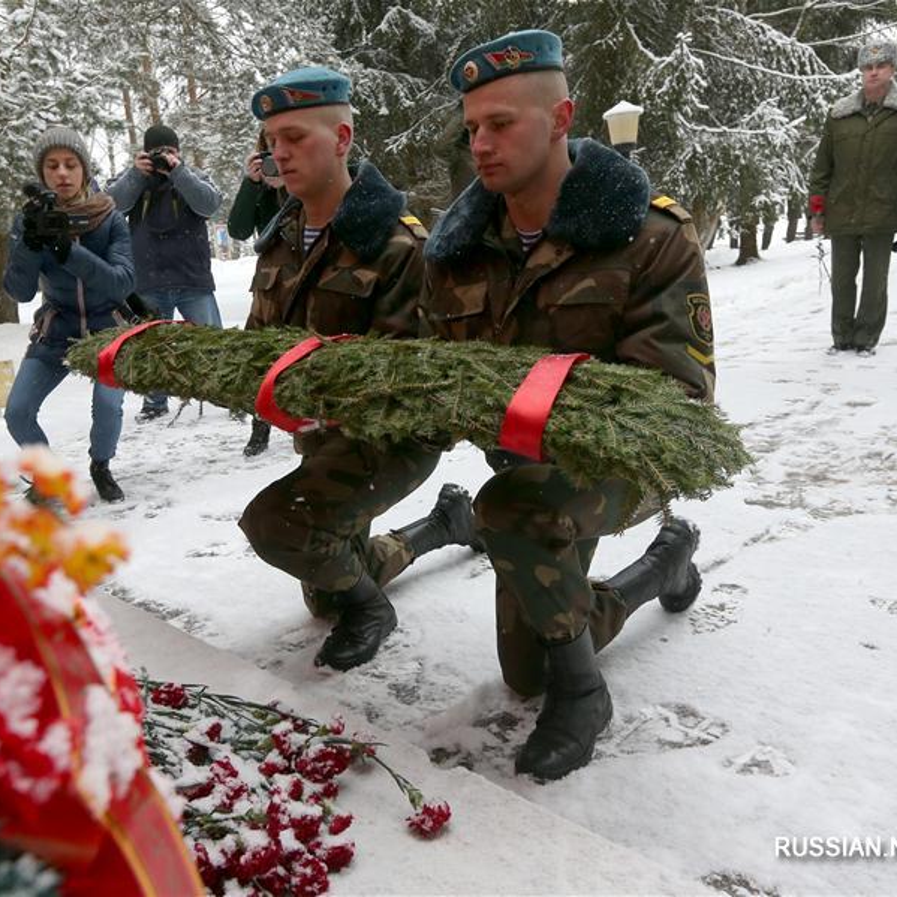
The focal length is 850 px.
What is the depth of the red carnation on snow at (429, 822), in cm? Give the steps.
Endpoints: (406, 820), (451, 820)
Actual span ≈ 8.5 cm
Span in the image = 451 - 406 = 45 px
Distance from the camera = focal length · actual span / span in the image = 850 · 8.5 / 45 = 160.6 cm
